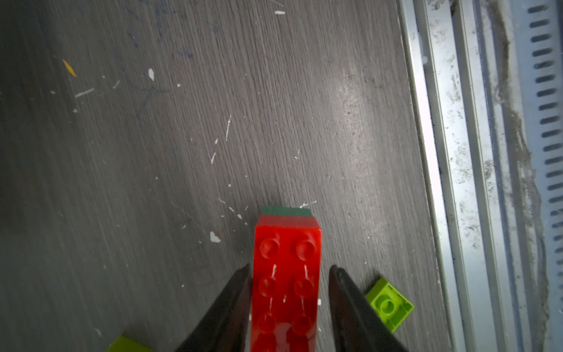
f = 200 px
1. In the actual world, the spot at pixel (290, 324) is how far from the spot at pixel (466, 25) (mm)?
roughly 246 millimeters
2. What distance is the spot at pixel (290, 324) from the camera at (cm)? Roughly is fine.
8 centimeters, roughly.
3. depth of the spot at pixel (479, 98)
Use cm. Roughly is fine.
17 centimeters.
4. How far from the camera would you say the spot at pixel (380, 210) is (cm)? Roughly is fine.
The spot at pixel (380, 210) sits about 18 centimeters away.
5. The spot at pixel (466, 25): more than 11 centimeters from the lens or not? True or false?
true
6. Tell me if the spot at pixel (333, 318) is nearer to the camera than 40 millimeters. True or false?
false
